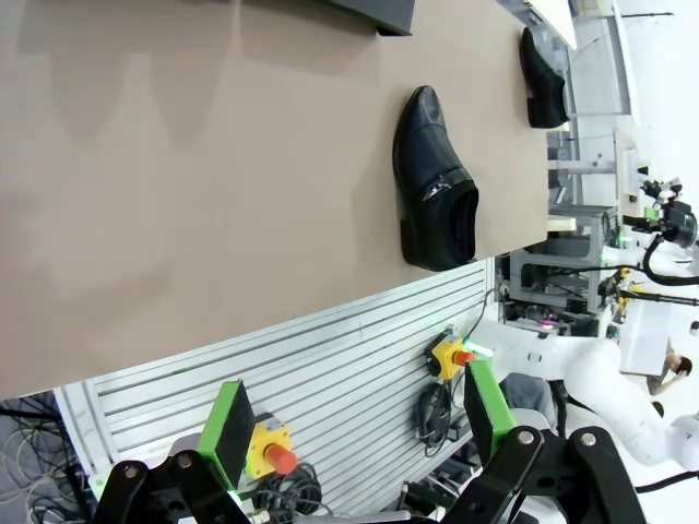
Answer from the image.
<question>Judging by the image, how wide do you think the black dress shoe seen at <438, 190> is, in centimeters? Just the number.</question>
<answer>10.1</answer>
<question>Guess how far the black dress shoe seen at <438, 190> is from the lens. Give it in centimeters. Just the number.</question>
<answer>51.2</answer>
